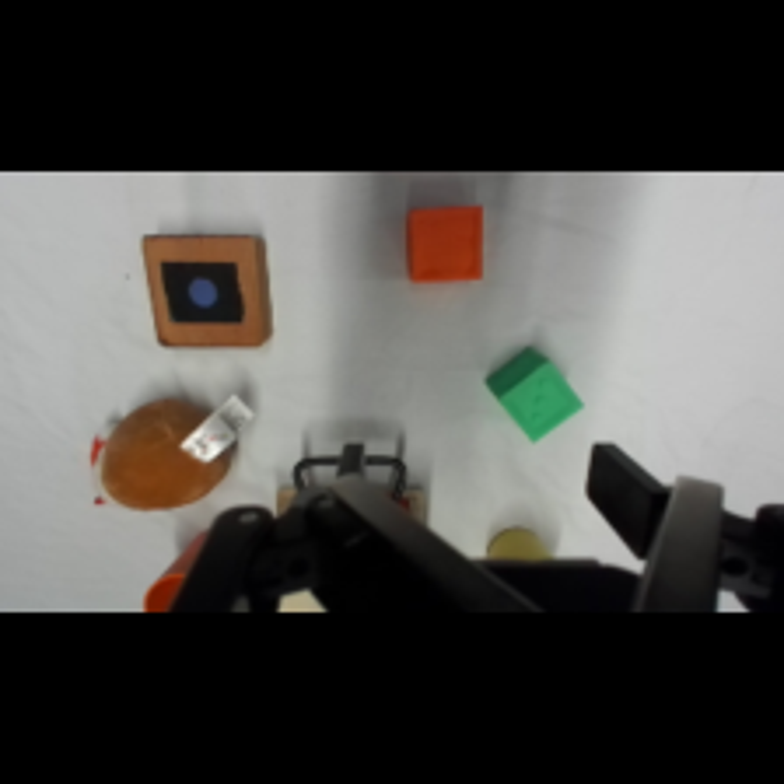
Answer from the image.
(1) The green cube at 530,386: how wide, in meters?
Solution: 0.054 m
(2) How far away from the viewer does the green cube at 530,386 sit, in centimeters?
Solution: 37.2 cm
